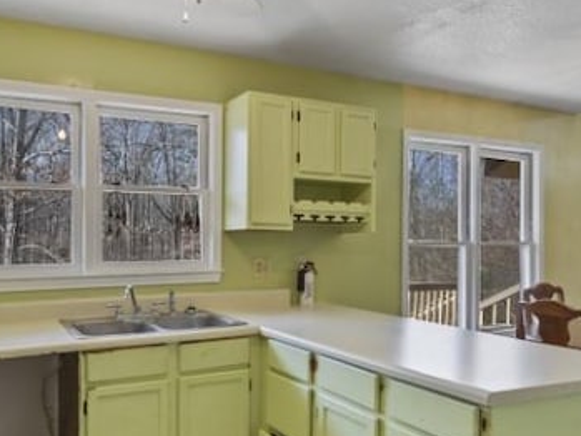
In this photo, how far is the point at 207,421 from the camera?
7.67 ft

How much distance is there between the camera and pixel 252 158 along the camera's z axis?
2952mm

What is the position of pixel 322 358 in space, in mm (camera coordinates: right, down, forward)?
(120, 575, 2159)

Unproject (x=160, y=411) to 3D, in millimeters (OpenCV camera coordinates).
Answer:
(-572, 855, 2206)

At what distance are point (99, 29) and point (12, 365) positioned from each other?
1793mm

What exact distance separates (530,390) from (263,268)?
1.94 meters

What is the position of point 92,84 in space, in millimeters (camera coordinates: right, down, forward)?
(-1063, -715, 2759)

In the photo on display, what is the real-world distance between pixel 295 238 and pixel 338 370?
4.78 feet

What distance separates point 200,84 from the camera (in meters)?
3.12

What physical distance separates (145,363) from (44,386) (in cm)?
73

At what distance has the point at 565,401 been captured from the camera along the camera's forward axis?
166cm

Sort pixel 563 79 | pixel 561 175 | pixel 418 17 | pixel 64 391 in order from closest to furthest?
pixel 64 391, pixel 418 17, pixel 563 79, pixel 561 175

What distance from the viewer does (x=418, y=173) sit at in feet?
13.6

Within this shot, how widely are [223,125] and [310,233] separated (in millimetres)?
897

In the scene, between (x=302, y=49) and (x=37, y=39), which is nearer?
(x=37, y=39)

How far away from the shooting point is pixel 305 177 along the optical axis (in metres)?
3.14

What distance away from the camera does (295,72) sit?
11.5 ft

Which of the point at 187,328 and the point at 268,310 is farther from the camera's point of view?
the point at 268,310

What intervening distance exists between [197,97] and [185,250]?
2.93 feet

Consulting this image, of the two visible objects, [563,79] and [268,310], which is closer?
[268,310]

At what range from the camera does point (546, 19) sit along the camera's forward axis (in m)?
2.97

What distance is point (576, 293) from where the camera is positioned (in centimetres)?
482

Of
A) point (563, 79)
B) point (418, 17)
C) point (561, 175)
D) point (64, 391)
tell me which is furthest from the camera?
point (561, 175)
